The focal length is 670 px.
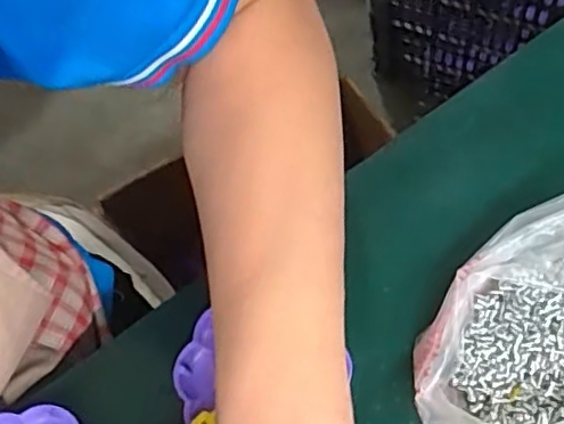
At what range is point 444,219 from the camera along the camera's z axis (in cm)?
37.1

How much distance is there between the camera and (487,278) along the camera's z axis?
0.333 m

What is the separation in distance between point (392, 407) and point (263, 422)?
106 millimetres

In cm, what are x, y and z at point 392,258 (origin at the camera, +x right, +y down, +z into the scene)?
(6.3, 2.6, 36.9)

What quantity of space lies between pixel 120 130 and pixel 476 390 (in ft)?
3.610

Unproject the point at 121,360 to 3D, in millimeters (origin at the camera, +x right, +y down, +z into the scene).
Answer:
(-84, 82, 378)

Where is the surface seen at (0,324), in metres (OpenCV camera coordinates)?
(-0.117, 0.049, 0.309)

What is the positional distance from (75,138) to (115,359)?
1044 millimetres

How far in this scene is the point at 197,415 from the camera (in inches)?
13.34

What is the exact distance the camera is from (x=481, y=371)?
321mm

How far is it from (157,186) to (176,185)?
23 millimetres

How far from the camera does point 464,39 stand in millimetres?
1065

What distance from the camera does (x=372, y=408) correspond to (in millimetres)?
334

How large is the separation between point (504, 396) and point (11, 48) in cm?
25.9

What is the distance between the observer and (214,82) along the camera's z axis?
301 mm

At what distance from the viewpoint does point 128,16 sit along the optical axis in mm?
258

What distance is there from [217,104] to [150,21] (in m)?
0.047

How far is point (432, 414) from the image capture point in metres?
0.301
